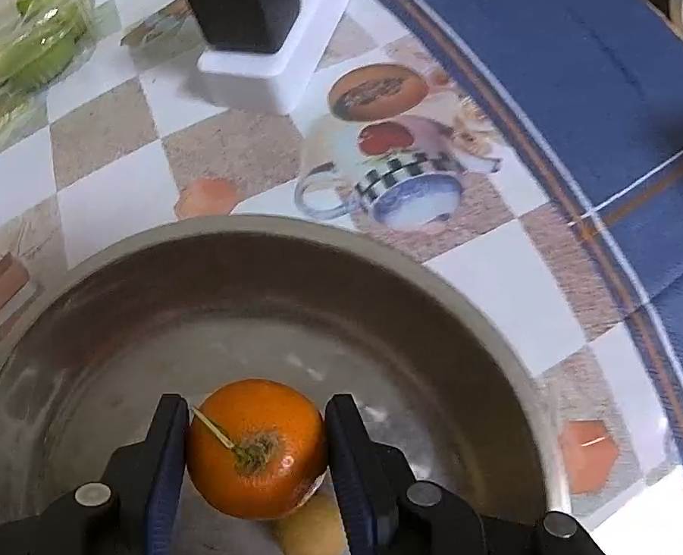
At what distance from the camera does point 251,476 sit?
98 mm

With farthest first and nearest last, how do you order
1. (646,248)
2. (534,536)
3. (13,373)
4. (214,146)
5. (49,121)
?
(49,121), (214,146), (646,248), (13,373), (534,536)

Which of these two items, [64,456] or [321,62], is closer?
[64,456]

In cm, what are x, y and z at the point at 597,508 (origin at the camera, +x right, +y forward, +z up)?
(10.7, 14.8, -8.8)

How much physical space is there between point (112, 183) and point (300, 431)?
0.589 ft

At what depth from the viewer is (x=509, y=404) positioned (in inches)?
5.54

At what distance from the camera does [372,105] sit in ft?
0.735

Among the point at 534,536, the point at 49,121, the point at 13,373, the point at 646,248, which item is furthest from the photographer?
the point at 49,121

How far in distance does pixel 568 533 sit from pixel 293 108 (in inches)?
8.51

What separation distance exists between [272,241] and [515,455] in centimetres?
11.3

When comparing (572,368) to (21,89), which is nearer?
(572,368)

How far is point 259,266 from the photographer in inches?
6.83

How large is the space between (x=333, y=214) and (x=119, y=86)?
0.544ft

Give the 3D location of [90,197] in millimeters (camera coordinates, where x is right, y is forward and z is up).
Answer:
(-130, 217, 44)

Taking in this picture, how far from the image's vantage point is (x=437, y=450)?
0.161 metres

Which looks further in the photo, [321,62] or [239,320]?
[321,62]

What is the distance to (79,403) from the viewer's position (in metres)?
0.174

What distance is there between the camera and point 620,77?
223 millimetres

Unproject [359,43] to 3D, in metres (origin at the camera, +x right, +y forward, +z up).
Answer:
(0.015, 0.242, 0.132)

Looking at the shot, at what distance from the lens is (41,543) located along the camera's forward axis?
0.055 meters

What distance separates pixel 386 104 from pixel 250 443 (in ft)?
0.595

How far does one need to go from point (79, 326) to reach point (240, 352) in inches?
2.72

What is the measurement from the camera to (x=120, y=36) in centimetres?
26.5
